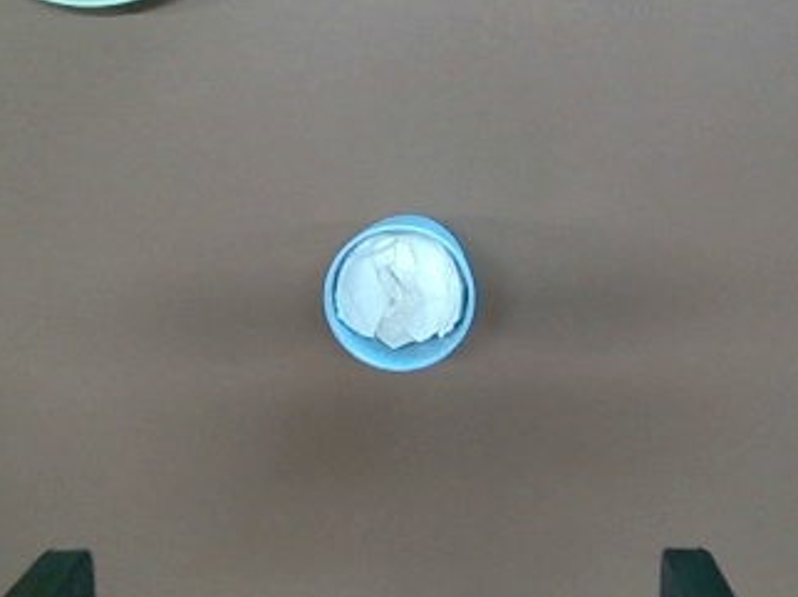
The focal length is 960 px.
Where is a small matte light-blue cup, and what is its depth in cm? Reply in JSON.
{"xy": [415, 357], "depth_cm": 51.6}
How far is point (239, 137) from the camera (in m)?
0.596
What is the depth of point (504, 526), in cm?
62.9
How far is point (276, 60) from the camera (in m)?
0.588
